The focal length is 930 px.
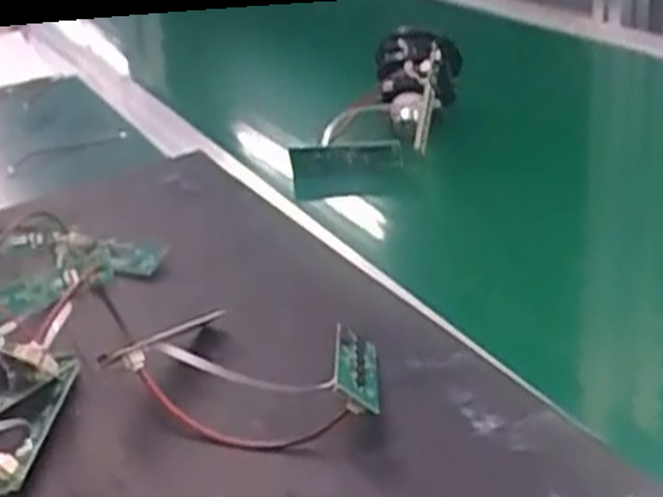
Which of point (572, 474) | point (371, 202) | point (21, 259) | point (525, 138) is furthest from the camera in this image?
point (525, 138)

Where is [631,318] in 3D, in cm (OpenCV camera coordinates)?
(33.7, 7.8, 104.1)

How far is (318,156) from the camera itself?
643mm

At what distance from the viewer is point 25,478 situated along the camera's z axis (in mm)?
388

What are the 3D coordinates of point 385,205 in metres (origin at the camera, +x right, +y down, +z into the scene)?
(0.041, -0.032, 0.691)

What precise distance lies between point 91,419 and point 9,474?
0.046m

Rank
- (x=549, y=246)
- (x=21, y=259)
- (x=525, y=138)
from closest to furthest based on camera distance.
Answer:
(x=21, y=259), (x=525, y=138), (x=549, y=246)

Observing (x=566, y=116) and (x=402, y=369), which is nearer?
(x=402, y=369)

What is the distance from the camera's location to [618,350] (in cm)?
104.7

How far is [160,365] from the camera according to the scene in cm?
44.2

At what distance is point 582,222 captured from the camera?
97.6 cm

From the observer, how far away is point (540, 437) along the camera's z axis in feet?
1.269

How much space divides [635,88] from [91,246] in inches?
24.48

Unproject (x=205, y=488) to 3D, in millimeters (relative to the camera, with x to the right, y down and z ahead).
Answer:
(-52, 99, 381)

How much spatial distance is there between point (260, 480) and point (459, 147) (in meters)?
0.432

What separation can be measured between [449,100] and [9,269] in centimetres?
35.0

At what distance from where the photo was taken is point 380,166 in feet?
2.116

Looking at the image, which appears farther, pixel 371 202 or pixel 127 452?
pixel 371 202

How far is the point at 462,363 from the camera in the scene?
43.3 cm

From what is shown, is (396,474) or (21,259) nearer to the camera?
(396,474)

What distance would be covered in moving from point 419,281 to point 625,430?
41.5 cm

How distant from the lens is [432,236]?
2.549 feet

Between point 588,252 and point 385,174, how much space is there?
0.420 metres
